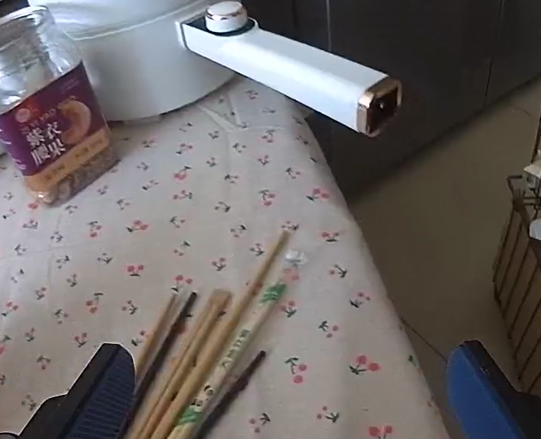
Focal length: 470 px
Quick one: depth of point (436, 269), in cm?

Around 66.6 centimeters.

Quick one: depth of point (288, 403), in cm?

Around 26.0 centimeters.

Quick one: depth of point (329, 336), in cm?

Around 28.5 centimeters.

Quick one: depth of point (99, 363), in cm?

Around 10.1 centimeters.

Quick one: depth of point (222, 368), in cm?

Around 27.6 centimeters.

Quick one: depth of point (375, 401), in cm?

Around 25.2 centimeters.

